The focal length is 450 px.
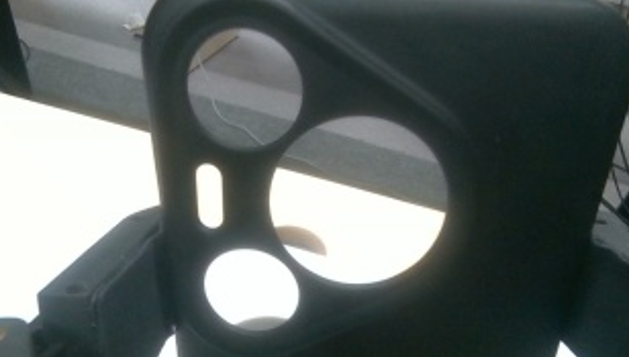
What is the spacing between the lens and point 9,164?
1.010 ft

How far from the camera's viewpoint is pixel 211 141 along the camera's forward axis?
0.239 feet

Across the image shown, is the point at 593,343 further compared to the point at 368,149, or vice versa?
the point at 368,149

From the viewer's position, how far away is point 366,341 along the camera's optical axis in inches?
3.11

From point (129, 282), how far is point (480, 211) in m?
0.06

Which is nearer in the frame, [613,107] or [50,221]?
[613,107]

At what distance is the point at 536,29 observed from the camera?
0.07 meters

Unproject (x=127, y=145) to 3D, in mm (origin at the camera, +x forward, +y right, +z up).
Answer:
(347, -145, 25)

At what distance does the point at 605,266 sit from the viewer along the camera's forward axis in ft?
0.24

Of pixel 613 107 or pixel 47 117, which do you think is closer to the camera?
pixel 613 107

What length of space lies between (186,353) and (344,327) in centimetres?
3.2

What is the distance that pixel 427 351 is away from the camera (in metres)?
0.08

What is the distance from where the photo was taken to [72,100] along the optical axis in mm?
1540

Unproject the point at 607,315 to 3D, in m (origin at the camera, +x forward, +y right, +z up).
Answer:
(0.073, 0.049, -0.023)

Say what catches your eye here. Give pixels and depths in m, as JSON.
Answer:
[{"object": "phone case", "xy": [397, 207], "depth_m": 0.336}]

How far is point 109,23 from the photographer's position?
6.648ft

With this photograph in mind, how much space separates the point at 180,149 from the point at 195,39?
1.8 cm

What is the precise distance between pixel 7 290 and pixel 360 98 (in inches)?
9.66
